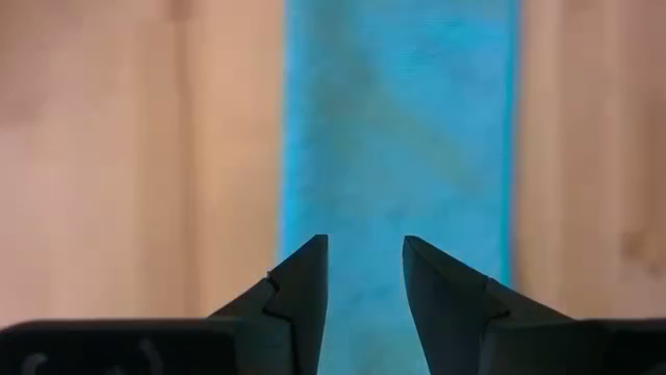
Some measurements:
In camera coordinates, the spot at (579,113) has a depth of 0.215 metres.
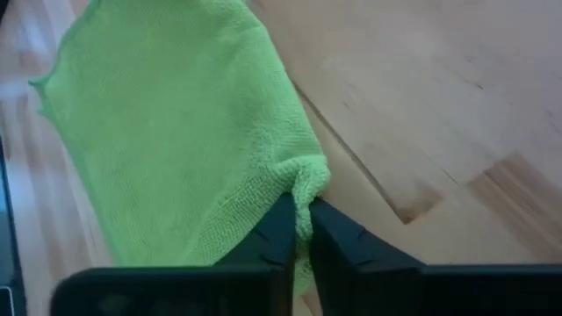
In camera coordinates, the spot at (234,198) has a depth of 0.125 metres.
